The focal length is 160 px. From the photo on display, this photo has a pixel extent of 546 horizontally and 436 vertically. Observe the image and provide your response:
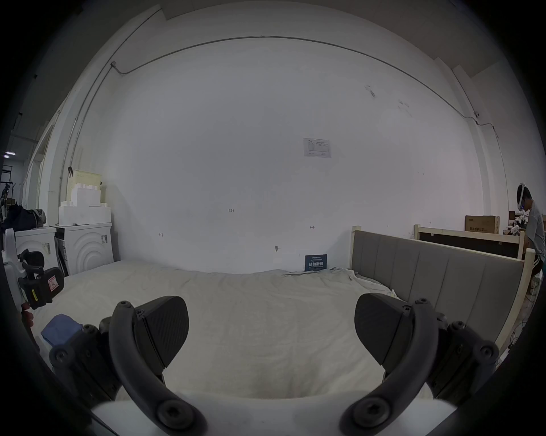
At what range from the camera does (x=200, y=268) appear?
117.2 cm

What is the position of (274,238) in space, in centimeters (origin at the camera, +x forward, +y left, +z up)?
(119.6, -1.1, -15.2)

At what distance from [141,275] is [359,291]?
1.370m

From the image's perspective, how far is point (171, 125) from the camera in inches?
45.06

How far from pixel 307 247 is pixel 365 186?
28.55 inches

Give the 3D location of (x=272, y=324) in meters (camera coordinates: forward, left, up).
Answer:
(0.534, 0.005, -0.405)

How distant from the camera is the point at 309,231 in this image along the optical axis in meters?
1.206

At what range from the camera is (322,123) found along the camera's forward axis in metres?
1.192

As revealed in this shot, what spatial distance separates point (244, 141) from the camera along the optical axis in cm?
117.4

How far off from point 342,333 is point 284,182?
3.352ft

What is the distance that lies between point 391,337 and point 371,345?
20mm

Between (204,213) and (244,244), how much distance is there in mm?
392

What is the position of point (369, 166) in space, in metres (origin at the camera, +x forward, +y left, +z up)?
(1.215, -0.844, 0.461)

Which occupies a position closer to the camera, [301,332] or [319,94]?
[301,332]

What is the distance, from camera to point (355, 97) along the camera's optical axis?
1.191 m

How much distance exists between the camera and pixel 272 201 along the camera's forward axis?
1191 mm

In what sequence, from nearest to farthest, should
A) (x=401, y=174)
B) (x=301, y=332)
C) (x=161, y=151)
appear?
(x=301, y=332)
(x=161, y=151)
(x=401, y=174)

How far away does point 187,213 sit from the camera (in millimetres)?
1167

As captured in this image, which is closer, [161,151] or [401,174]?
[161,151]

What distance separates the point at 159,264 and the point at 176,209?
503mm

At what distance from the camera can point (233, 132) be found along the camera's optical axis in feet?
3.838

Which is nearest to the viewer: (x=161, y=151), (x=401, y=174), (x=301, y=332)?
(x=301, y=332)

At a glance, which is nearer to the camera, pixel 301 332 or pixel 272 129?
pixel 301 332
